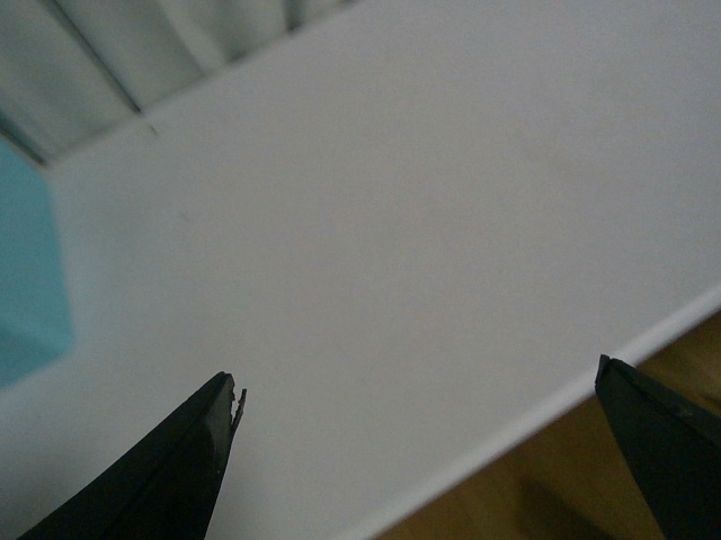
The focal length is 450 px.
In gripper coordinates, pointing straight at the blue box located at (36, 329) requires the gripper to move down.
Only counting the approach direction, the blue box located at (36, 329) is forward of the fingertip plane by 7.5 inches.
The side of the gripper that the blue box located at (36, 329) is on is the left.
